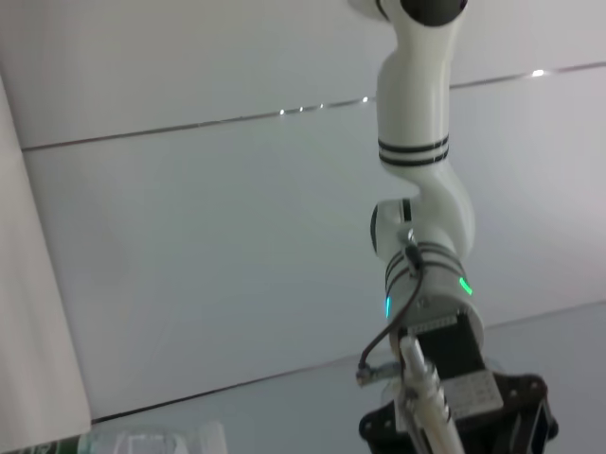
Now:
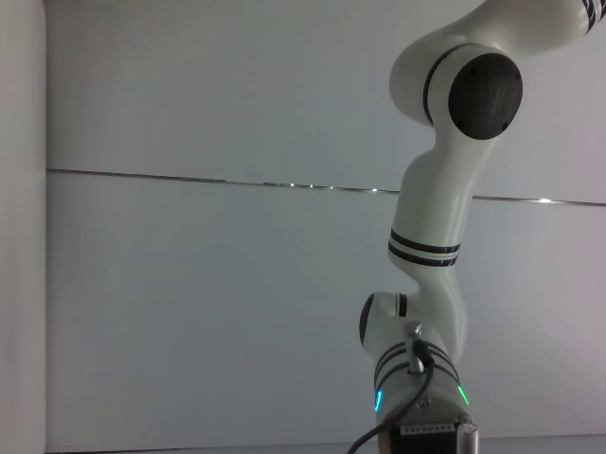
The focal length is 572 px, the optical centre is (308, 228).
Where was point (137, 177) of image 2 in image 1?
[119, 137]
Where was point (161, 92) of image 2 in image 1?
[120, 44]
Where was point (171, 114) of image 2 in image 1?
[137, 65]
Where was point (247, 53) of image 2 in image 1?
out of view
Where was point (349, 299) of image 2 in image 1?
[358, 215]
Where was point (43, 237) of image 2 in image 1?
[43, 216]
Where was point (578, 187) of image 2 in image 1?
[570, 51]
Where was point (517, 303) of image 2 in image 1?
[526, 183]
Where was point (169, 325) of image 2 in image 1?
[188, 276]
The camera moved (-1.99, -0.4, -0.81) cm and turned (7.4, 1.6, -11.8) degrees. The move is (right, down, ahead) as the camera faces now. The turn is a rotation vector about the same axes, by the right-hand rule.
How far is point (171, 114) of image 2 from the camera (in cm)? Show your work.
Match in image 1: (137, 65)
Lens distortion: small
With the camera's turn undone = (137, 65) rotated by (-7.4, -1.6, 11.8) degrees = (154, 109)
Parallax in x = 154 − 171 = -17 px
Pixels from centre = 154 − 308 = -154 px
Depth = (focal length × move right − pixels from centre × move ahead) ÷ parallax = (572 × (-1.99) − (-154) × (-0.81)) ÷ (-17) = (-1138.28 − 124.74) ÷ (-17) = -1263.02 ÷ (-17) = 74.3 cm
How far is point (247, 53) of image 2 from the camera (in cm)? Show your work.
Match in image 1: out of view, so can't triangulate
Depth ≈ 73.9 cm
